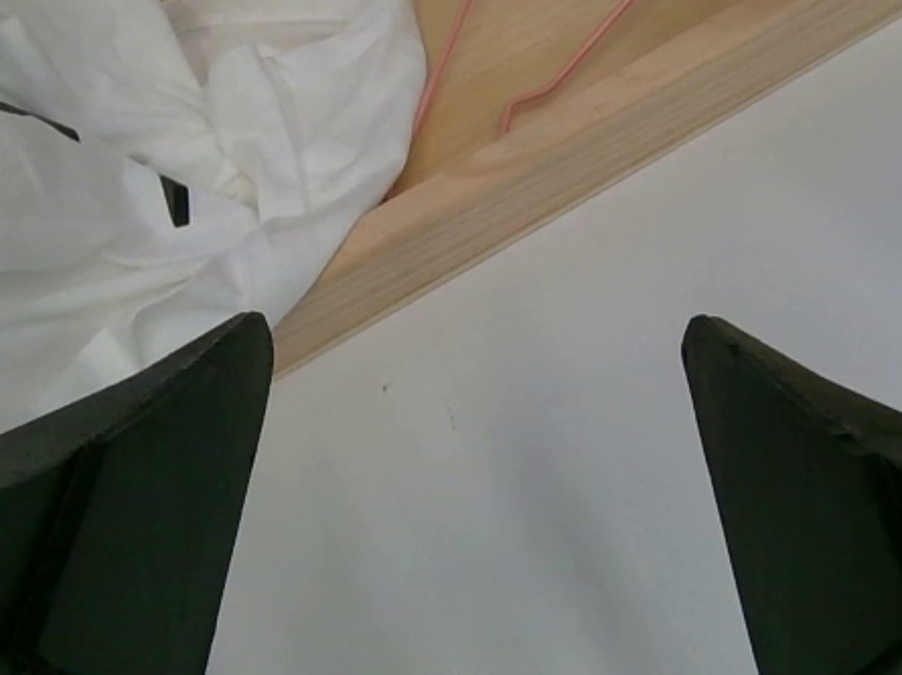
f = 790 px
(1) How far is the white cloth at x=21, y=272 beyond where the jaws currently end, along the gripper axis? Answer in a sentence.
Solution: The white cloth at x=21, y=272 lies ahead of the gripper tips, along the gripper axis, by 8.6 cm.
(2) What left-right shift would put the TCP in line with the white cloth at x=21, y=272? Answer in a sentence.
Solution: Centering the tool tip on the white cloth at x=21, y=272 calls for a sideways translation of 16.5 cm to the left.
